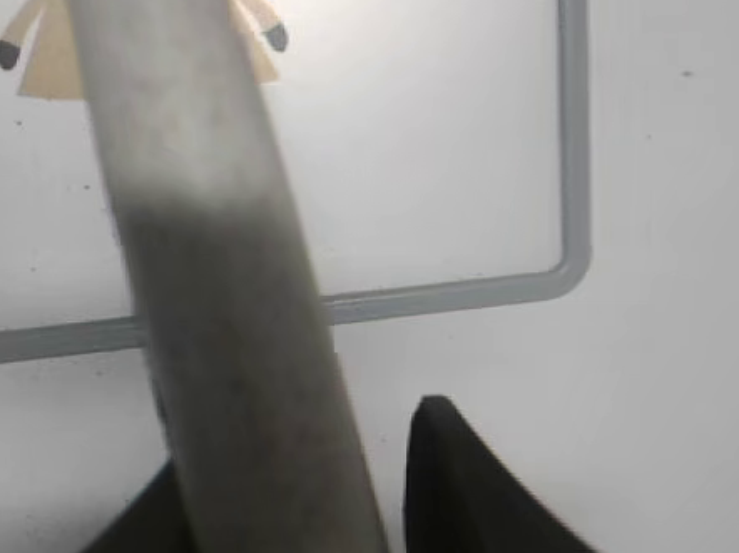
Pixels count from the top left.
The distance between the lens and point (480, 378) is 228 mm.
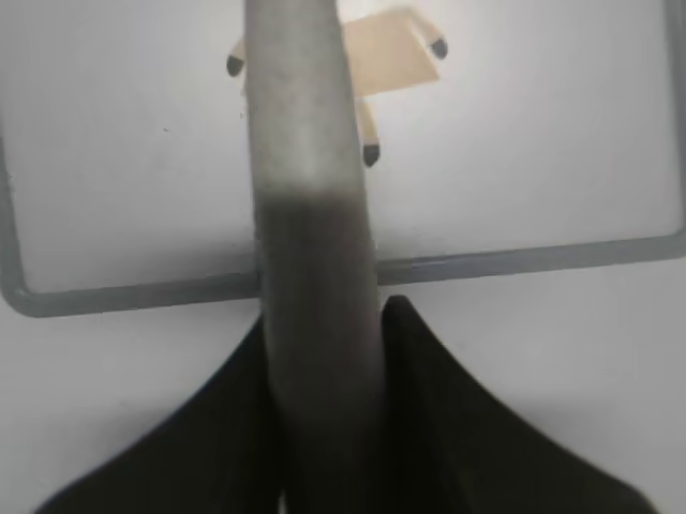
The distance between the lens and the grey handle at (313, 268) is 82 mm.
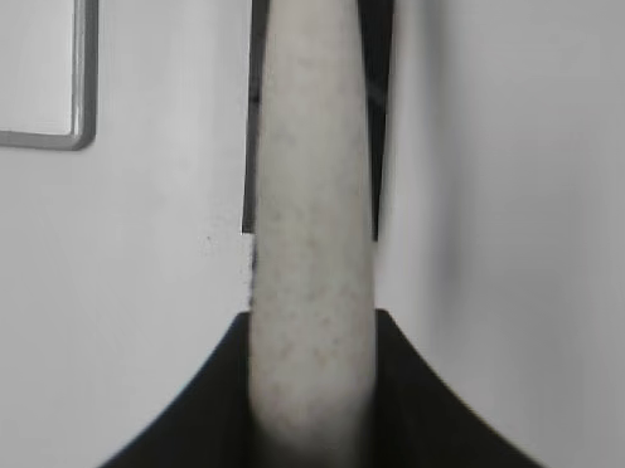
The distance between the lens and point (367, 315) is 93 mm.
